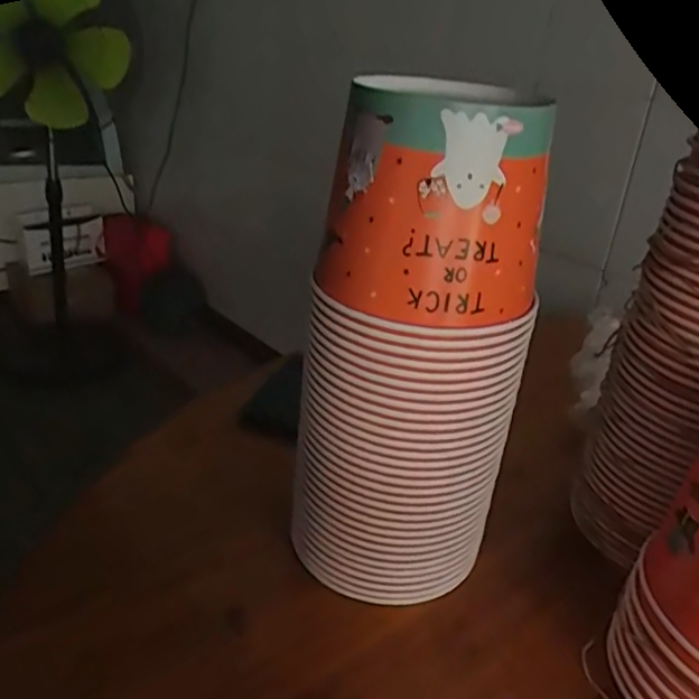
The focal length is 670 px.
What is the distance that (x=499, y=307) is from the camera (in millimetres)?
423

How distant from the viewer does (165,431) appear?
29.50 inches

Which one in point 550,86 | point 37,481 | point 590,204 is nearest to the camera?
point 550,86

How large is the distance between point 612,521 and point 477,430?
0.182 metres

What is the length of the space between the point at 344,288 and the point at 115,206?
228.5 centimetres

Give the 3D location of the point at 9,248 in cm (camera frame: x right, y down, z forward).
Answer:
(-130.3, -38.9, 255.0)

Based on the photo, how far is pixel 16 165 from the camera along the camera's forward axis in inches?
91.61

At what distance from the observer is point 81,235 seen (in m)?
2.525

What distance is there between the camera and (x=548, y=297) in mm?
890

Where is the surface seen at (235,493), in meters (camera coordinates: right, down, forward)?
(-0.140, 0.177, 0.817)

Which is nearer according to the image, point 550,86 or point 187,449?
point 187,449

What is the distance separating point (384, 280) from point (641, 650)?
307 mm

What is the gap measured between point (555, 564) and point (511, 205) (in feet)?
1.157

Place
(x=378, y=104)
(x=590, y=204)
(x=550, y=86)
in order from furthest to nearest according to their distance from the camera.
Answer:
1. (x=590, y=204)
2. (x=550, y=86)
3. (x=378, y=104)

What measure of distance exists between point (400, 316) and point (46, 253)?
94.17 inches

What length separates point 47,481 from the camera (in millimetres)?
1585

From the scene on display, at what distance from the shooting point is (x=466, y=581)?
54.7 cm

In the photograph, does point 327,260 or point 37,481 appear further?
point 37,481

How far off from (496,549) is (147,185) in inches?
77.55

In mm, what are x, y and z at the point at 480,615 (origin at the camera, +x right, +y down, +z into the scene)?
(101, 207, 517)

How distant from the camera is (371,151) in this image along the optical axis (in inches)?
15.39

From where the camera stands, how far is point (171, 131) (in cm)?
202.0

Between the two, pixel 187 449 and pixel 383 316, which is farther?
pixel 187 449
